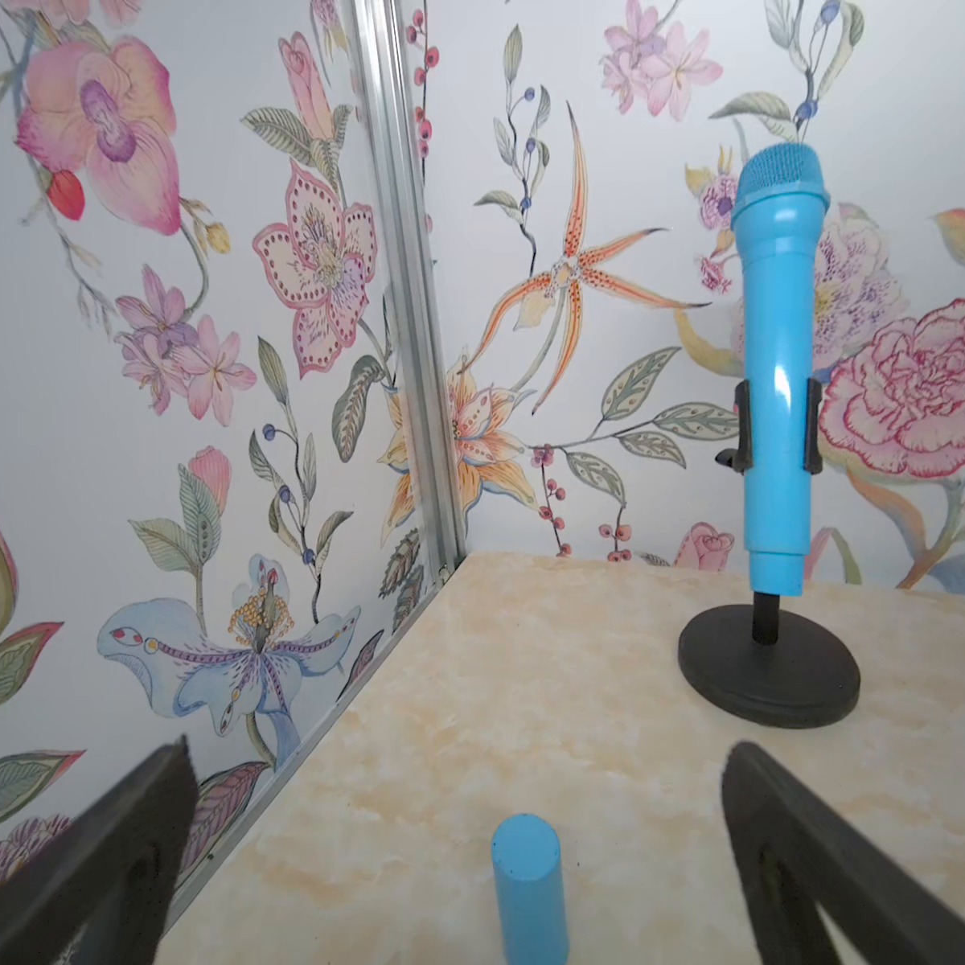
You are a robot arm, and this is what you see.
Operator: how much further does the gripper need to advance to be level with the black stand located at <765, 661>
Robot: about 21.1 cm
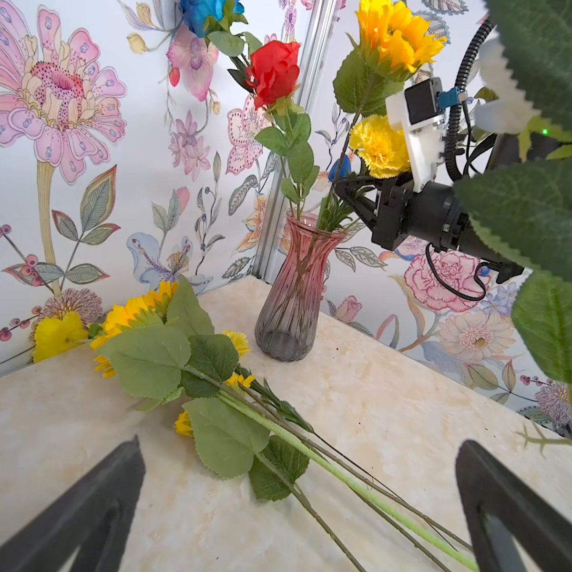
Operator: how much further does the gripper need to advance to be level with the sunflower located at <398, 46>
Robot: about 27.9 cm
